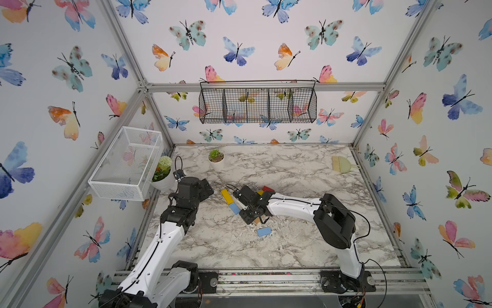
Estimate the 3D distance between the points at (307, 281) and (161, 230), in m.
0.60
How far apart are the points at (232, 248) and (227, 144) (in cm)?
65.8
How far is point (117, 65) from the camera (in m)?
0.80
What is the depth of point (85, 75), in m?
0.66
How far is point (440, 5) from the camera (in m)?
0.69
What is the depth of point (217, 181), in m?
1.06
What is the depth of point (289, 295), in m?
0.74
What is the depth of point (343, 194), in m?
1.01
